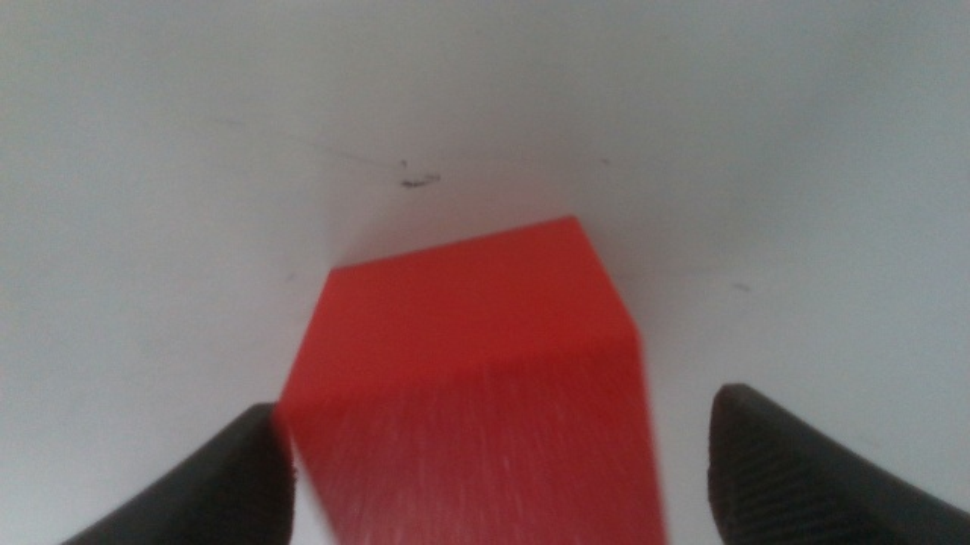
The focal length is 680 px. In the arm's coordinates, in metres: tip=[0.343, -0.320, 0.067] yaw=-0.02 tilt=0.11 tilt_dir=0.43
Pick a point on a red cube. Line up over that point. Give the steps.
Red cube: at (485, 380)
Spot straight below the gripper: (514, 440)
Offset right in the picture: about -0.005 m
Offset up in the picture: about 0.021 m
Picture right, in the arm's axes = (cos(yaw), sin(yaw)) = (cos(-0.02), sin(-0.02)) = (1.000, -0.020)
Picture up, in the arm's axes = (-sin(yaw), cos(yaw)) = (0.020, 1.000)
Move = offset right * picture right + offset up * picture up = -0.005 * (1.000, -0.020) + 0.021 * (0.020, 1.000) = (-0.005, 0.021) m
Target = tip + move = (0.343, -0.320) + (-0.005, 0.021) = (0.338, -0.299) m
Length of the move = sqrt((-0.005)^2 + 0.021^2) = 0.022 m
Lined up to begin with (within 0.02 m)? 0.022 >= 0.02, so no
